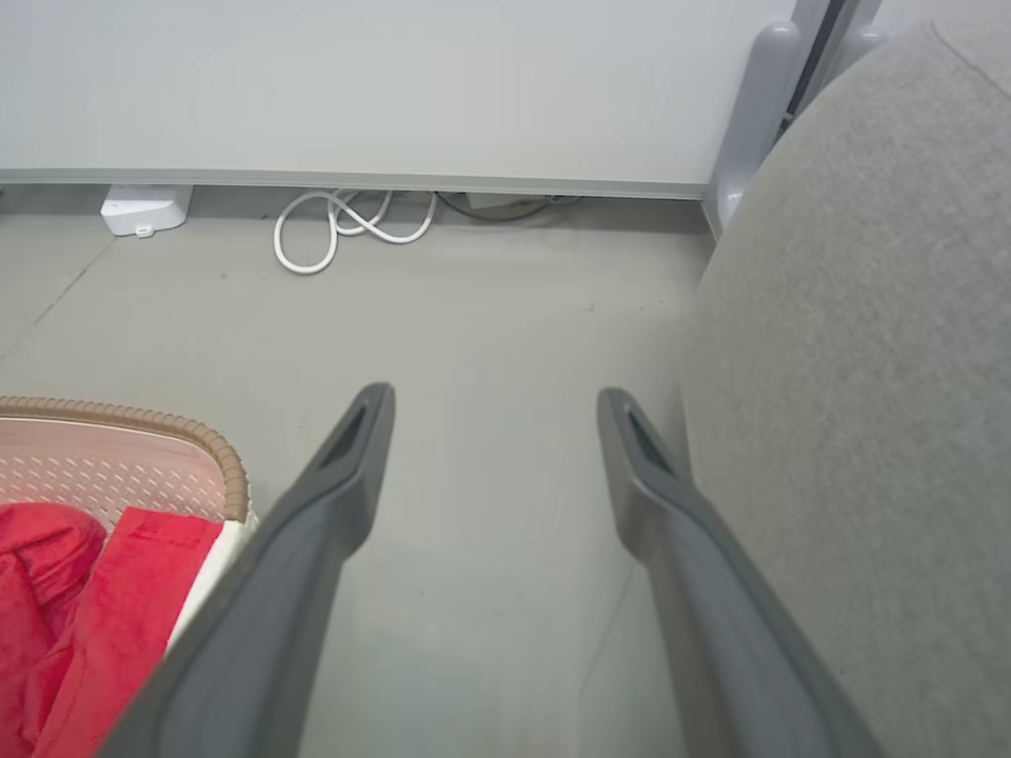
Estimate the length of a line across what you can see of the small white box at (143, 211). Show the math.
Physical size ≈ 10.3 cm
Edges: (100, 211), (186, 211)
Size in the image = 186 − 100 = 86 px
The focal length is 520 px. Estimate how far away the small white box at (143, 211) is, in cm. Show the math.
Depth = focal length × physical size / size in the image = 520 × 10.3 / 86 = 62.3 cm
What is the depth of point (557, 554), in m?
0.399
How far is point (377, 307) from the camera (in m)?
0.565
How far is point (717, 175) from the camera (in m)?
0.547
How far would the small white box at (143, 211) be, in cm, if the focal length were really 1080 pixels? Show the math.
Depth = focal length × physical size / size in the image = 1080 × 10.3 / 86 = 129.3 cm
